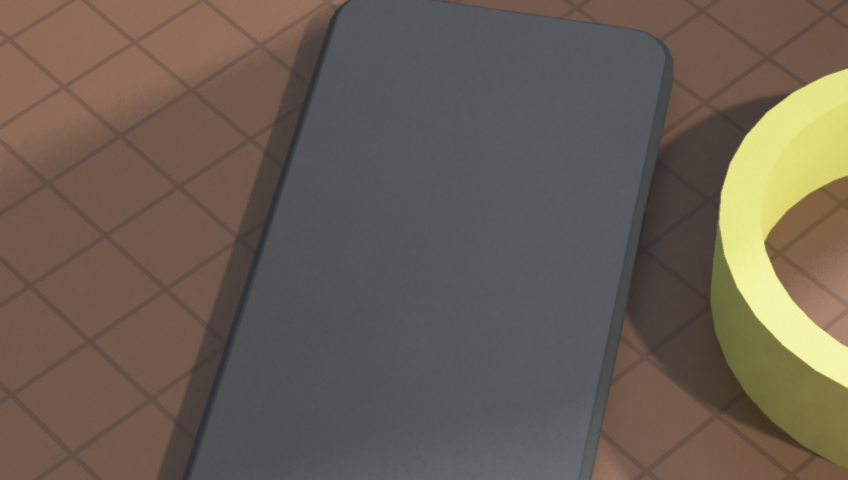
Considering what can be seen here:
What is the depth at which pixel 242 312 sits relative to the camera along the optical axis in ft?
1.755

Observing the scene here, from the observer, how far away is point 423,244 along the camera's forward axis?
1.790 feet

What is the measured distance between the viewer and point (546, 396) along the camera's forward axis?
52.1cm

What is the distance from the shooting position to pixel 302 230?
54.8cm

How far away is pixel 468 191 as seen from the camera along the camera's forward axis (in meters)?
0.555

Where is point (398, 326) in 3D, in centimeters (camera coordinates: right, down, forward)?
(-0.5, 1.7, 53.2)

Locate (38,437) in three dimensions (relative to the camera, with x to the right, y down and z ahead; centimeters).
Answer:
(-7.4, 3.8, 52.6)

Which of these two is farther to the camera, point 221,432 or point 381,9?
point 381,9

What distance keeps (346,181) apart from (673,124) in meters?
0.073

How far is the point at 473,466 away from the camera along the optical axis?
511mm

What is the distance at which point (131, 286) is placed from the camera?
1.804 ft

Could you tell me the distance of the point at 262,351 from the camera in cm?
52.9

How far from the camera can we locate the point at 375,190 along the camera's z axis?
0.555 metres

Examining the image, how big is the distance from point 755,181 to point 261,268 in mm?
99

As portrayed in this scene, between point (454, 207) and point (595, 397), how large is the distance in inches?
2.16

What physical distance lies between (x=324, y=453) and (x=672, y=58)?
4.97 inches

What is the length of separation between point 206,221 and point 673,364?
0.332 feet

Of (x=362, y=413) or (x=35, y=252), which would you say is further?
(x=35, y=252)

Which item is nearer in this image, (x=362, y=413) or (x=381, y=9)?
(x=362, y=413)

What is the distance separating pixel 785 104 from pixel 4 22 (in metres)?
0.174

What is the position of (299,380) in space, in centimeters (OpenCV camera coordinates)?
(-2.4, 2.7, 52.4)
